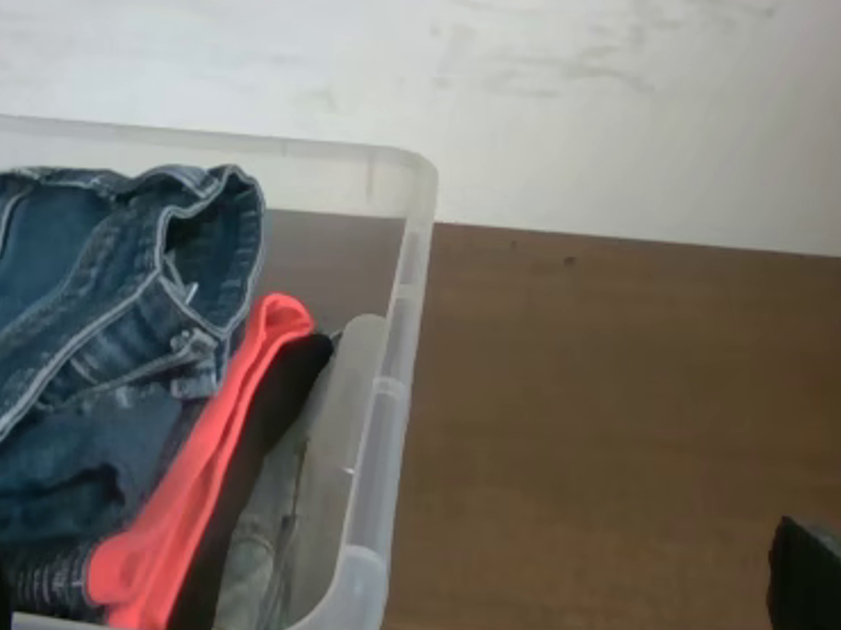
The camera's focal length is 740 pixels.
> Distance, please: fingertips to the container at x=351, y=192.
That's about 27.6 centimetres.
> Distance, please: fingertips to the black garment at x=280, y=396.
That's about 19.9 centimetres.
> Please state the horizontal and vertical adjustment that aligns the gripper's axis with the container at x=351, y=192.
Shift 0.5 centimetres left and 2.9 centimetres down.
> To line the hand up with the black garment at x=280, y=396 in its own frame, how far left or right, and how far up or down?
You'd move 3.1 centimetres left and 8.4 centimetres down.
